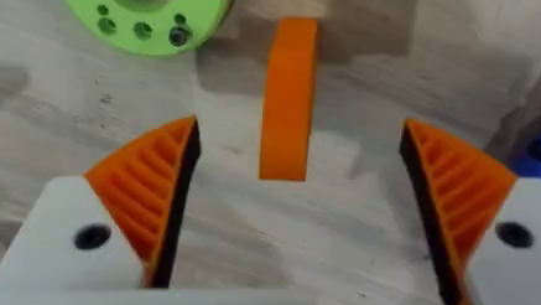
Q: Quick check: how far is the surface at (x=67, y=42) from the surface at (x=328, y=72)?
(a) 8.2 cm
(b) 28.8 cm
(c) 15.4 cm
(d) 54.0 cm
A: (c)
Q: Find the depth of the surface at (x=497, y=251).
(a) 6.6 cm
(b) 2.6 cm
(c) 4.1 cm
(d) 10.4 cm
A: (d)
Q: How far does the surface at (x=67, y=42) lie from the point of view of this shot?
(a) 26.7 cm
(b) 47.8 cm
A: (a)
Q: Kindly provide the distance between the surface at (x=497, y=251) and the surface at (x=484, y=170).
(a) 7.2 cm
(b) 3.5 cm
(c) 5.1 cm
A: (b)
